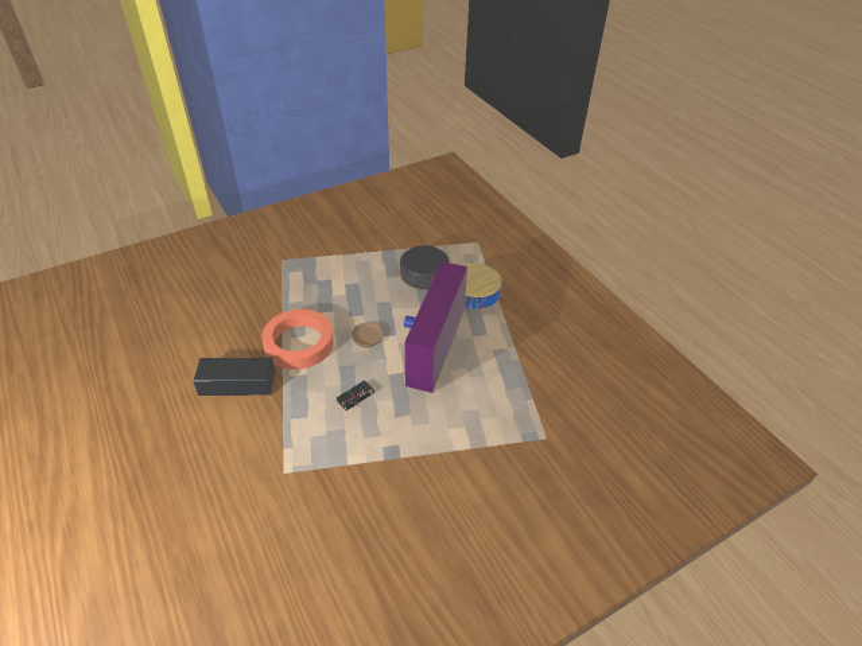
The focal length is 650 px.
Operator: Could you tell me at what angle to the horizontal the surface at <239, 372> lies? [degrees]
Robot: 0
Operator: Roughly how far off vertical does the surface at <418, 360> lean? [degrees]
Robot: 0
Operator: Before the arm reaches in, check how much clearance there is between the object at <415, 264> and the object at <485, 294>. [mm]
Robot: 14
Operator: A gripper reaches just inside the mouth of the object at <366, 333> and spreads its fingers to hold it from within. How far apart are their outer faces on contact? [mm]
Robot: 47
